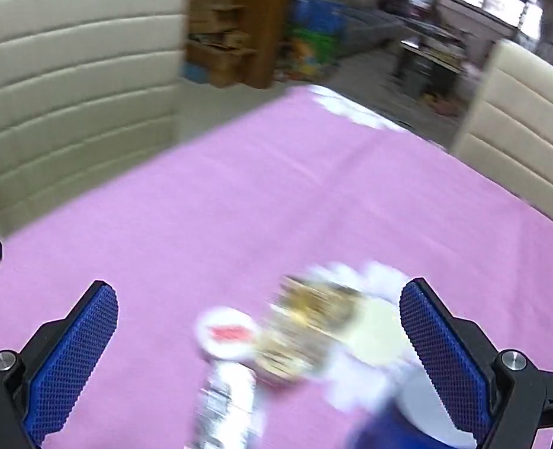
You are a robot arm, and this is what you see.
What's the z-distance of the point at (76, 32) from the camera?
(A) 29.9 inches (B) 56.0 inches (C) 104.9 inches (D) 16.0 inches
(D)
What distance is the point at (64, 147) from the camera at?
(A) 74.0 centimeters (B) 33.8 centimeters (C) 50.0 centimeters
(C)
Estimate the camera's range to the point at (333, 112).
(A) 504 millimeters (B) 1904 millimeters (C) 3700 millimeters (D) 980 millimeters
(A)
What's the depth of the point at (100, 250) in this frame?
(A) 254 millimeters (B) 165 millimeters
(A)
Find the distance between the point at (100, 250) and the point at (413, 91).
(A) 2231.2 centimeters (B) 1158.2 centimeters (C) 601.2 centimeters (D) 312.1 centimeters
(D)
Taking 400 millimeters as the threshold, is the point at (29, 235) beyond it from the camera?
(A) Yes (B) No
(B)
